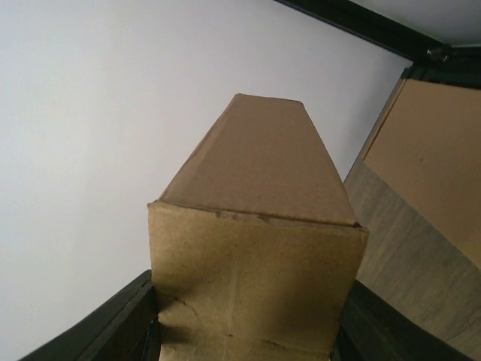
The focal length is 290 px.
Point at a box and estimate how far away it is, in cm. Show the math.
Pixel: (258, 238)
Endpoints: (149, 228), (359, 226)
Apparent size = √((359 - 149)² + (228 - 226)²) = 210 px
True size ≈ 4.5 cm
Depth = focal length × true size / apparent size = 290 × 4.5 / 210 = 6.2 cm
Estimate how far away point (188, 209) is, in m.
0.061
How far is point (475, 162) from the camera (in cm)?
18.1
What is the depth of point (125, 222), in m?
0.522
